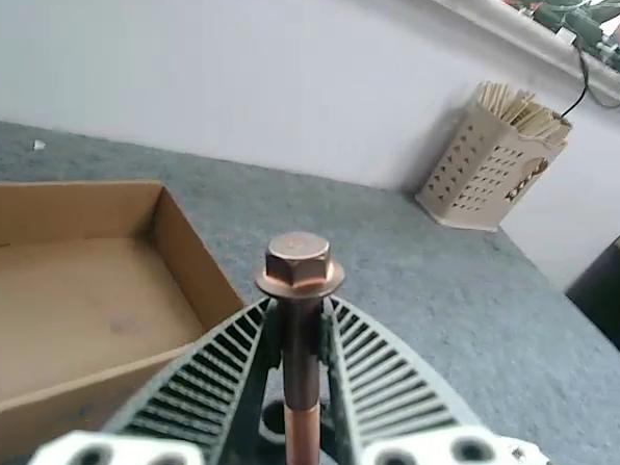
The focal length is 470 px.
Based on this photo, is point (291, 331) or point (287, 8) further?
point (287, 8)

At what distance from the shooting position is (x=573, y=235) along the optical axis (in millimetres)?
903

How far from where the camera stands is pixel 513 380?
0.46m

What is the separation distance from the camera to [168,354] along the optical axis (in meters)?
0.25

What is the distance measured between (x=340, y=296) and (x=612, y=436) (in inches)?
12.00

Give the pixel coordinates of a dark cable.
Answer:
(586, 78)

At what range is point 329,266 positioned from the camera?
11.7 cm

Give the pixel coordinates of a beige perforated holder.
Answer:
[486, 165]

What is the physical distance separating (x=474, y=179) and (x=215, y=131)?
32.9 cm

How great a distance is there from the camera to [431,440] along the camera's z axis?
7.6cm

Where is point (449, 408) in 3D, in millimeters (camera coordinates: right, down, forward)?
(25, 32, 85)

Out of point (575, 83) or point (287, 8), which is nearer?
point (287, 8)

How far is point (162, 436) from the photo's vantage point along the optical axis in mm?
82

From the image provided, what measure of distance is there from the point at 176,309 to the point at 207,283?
34 millimetres

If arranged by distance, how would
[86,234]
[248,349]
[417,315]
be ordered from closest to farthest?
1. [248,349]
2. [86,234]
3. [417,315]

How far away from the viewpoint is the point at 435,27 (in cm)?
51.3

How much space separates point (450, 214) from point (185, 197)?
1.195 ft

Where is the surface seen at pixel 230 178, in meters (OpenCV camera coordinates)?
(-0.087, -0.059, 0.511)

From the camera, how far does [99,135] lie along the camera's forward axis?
0.46 metres
